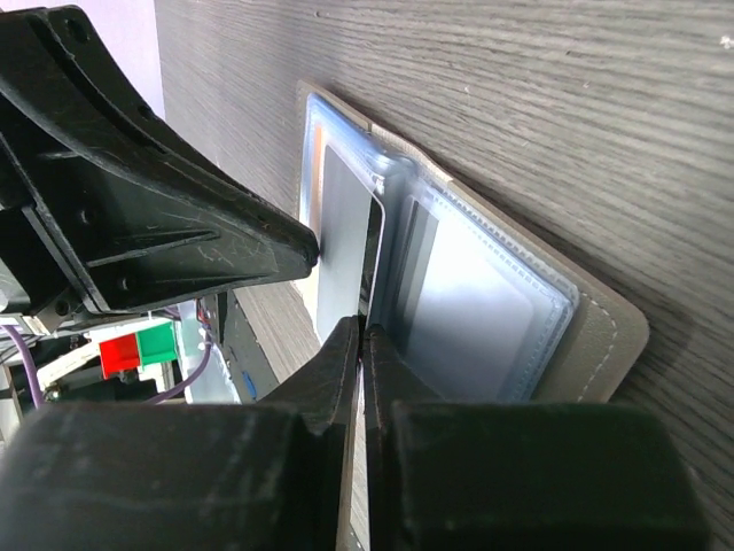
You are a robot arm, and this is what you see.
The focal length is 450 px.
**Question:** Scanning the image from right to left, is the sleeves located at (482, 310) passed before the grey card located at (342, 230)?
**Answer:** Yes.

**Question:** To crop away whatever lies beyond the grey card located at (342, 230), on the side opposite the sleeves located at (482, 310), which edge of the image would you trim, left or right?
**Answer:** Left.

